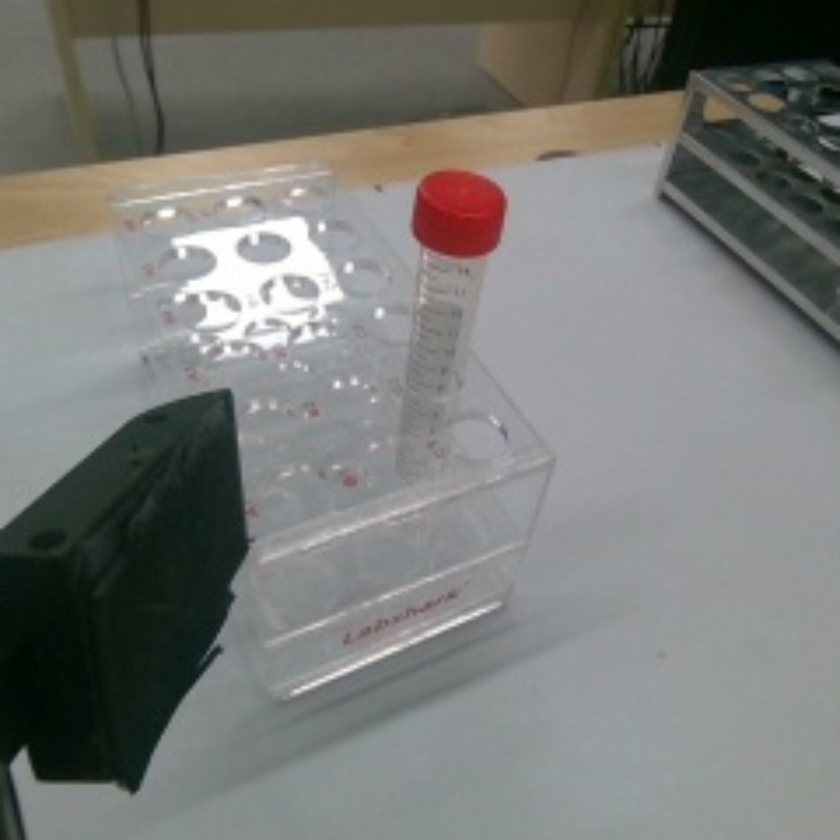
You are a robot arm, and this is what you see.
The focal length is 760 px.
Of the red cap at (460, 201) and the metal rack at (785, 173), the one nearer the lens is the red cap.
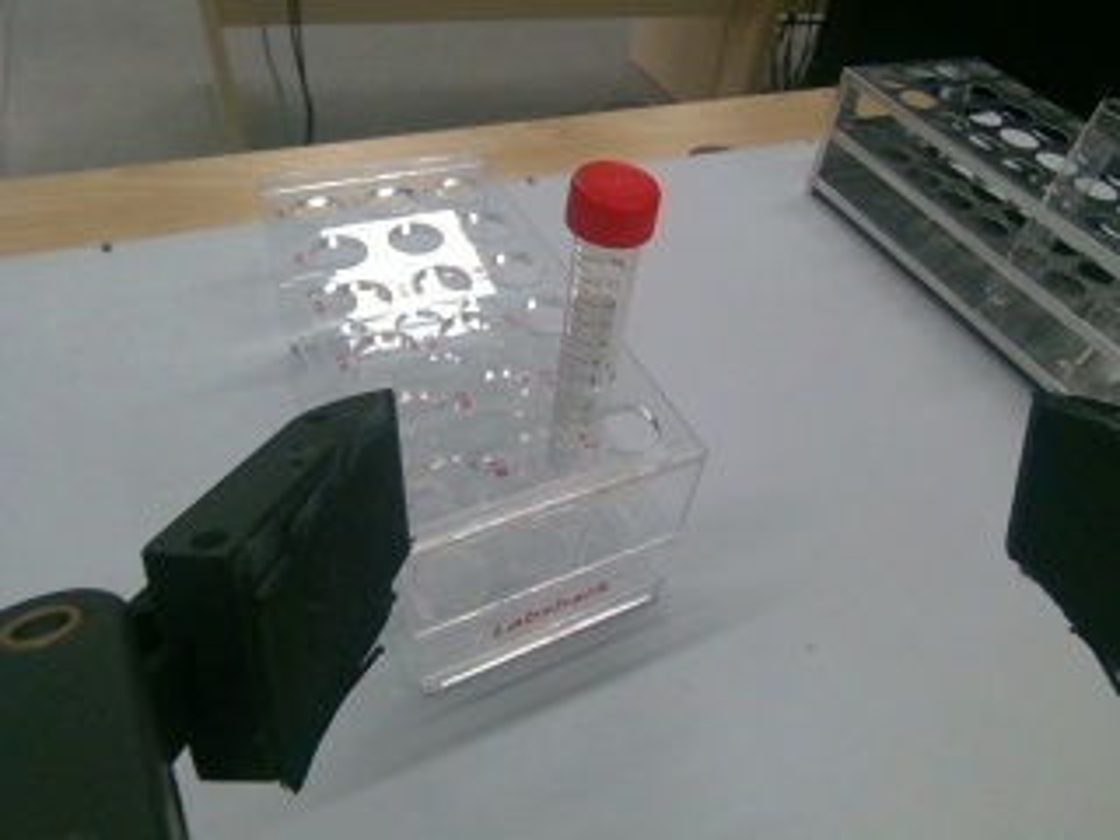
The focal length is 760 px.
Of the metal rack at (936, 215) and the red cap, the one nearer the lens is the red cap.
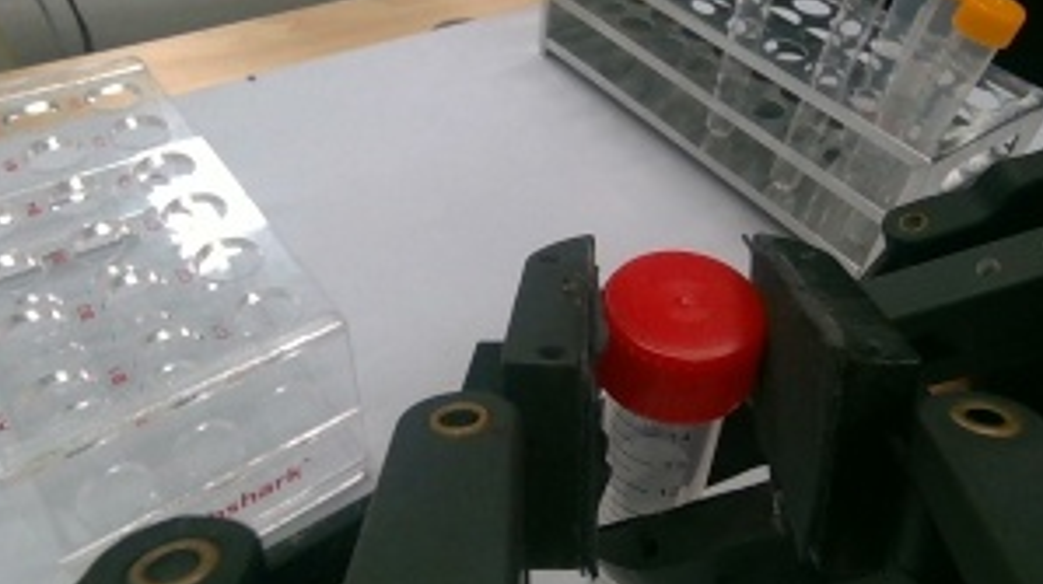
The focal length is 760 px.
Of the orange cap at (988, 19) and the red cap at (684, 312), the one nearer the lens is the red cap.
